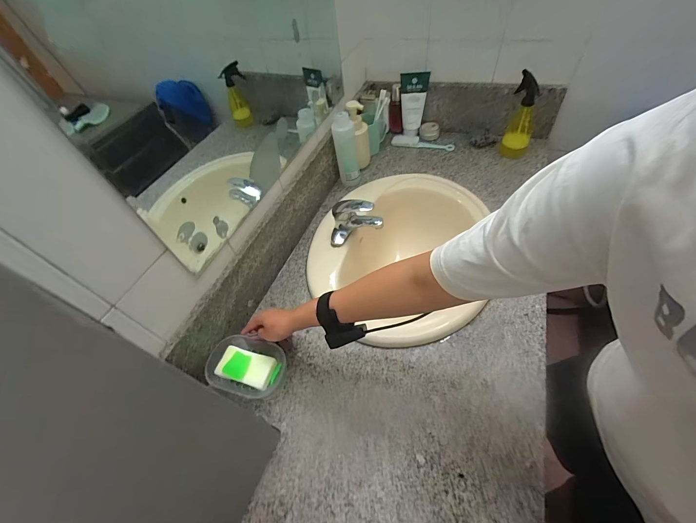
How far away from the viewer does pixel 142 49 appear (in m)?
1.090

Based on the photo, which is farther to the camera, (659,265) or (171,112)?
(171,112)

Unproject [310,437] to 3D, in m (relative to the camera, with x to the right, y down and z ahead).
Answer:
(-0.065, 0.303, 0.521)

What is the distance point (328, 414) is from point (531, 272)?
1.369 feet

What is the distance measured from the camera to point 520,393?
51.9 centimetres

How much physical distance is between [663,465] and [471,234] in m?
0.335

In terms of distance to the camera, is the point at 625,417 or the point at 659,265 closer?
the point at 659,265

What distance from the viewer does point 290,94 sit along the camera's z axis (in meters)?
1.129

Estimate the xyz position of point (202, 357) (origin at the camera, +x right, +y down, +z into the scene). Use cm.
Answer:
(-27.0, 17.8, 56.1)

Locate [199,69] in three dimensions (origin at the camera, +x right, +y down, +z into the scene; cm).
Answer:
(-52.4, -67.5, 106.4)

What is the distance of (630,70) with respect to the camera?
767mm

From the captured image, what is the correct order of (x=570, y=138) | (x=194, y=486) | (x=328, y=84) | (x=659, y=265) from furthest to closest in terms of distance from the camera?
(x=328, y=84) → (x=570, y=138) → (x=194, y=486) → (x=659, y=265)

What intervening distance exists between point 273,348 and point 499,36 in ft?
3.406

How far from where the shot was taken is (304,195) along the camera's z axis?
2.559ft

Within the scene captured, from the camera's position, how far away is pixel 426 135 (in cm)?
100.1

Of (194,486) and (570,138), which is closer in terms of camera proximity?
(194,486)

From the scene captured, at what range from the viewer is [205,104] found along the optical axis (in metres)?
1.184

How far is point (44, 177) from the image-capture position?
317mm

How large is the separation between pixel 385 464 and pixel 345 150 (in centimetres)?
72.2

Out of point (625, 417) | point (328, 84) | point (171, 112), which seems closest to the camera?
point (625, 417)

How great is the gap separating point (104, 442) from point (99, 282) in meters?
0.255

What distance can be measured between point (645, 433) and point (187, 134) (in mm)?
1603

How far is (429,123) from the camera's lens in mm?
1007
